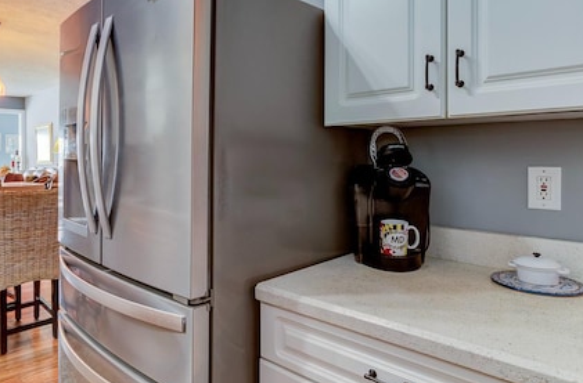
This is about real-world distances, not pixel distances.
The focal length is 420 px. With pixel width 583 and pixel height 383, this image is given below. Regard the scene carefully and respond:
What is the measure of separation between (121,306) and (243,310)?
0.36m

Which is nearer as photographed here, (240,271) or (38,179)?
(240,271)

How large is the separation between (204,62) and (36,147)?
9.47 m

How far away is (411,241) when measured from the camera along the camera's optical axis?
142 cm

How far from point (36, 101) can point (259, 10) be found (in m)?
9.31

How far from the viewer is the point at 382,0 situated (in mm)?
1294

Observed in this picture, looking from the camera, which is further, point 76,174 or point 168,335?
point 76,174

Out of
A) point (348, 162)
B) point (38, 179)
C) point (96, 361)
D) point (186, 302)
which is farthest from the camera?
point (38, 179)

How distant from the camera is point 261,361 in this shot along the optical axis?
1.22 m

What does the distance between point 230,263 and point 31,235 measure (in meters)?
1.95

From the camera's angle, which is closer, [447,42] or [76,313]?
[447,42]

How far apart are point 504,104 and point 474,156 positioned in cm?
40

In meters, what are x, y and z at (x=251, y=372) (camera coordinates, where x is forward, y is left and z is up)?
(1.22, 0.12, -0.52)

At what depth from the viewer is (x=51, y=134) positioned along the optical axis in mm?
8118

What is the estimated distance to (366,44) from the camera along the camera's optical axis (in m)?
1.33

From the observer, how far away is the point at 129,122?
1.19 meters

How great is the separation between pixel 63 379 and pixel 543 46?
1.89 metres

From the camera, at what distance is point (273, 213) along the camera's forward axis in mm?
1264

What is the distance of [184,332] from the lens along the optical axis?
3.52 ft

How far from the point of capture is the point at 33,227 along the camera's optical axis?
246cm

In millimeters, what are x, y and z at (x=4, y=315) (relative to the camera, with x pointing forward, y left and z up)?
(2439, 1768, -769)

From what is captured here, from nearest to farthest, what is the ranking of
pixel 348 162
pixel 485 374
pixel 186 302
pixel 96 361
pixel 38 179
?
pixel 485 374 → pixel 186 302 → pixel 96 361 → pixel 348 162 → pixel 38 179

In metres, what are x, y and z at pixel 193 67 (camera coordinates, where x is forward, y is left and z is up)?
(1.04, 0.25, 0.32)
